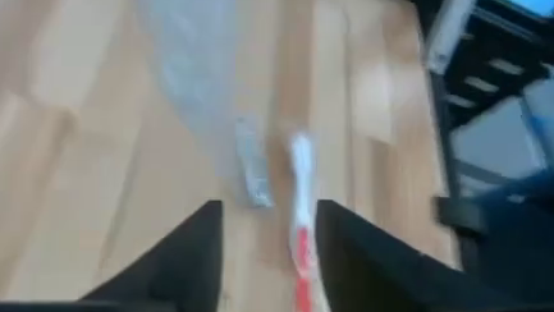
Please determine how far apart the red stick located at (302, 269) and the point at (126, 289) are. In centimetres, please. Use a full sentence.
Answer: The vector from the red stick located at (302, 269) to the point at (126, 289) has a length of 24.6 cm.
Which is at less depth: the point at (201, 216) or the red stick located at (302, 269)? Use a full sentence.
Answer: Between the point at (201, 216) and the red stick located at (302, 269), the one more in the foreground is the point at (201, 216).
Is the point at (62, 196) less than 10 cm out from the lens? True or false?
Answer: False.
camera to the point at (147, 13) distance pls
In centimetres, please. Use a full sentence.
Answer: Judging by eye, the point at (147, 13) is 33.8 cm from the camera.
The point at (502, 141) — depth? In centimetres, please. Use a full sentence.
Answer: From the lens, the point at (502, 141) is about 184.7 cm away.
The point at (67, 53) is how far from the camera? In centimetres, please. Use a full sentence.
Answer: The camera sees the point at (67, 53) at a depth of 28.7 cm.
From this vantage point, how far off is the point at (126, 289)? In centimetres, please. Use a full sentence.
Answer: The z-distance from the camera to the point at (126, 289) is 5.9 cm.
